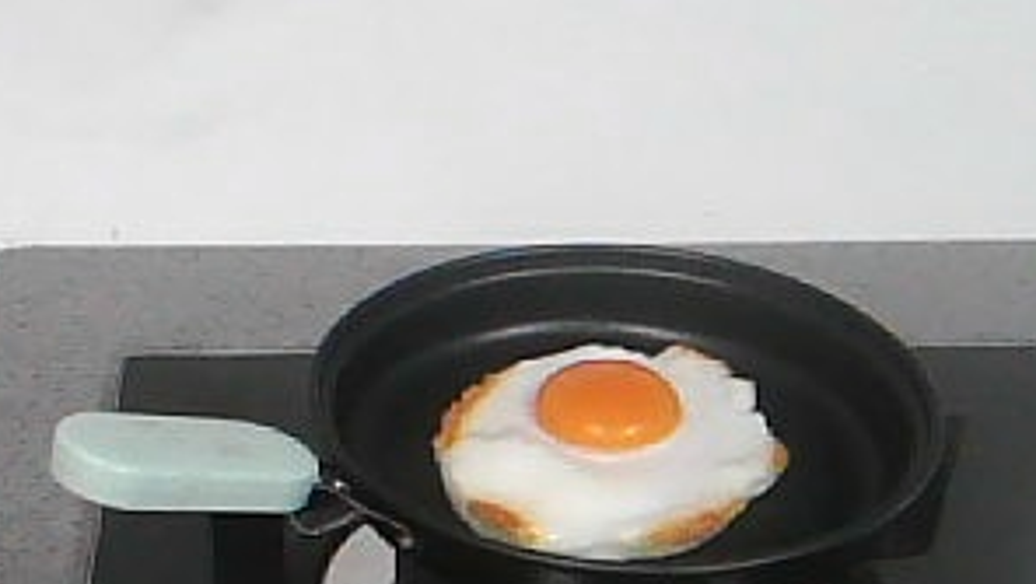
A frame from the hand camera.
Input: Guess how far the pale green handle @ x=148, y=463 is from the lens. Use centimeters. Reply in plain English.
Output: Maybe 37.4 cm.
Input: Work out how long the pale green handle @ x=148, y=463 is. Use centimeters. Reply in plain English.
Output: Approximately 6.1 cm.
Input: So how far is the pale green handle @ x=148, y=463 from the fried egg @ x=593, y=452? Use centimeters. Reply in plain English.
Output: They're about 13.3 cm apart.
